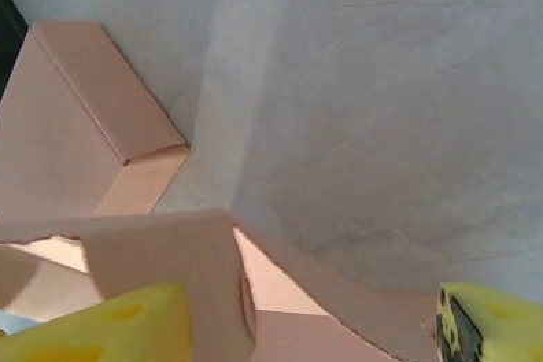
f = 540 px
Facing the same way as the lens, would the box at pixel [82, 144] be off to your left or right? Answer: left
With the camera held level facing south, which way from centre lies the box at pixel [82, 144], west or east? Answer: east
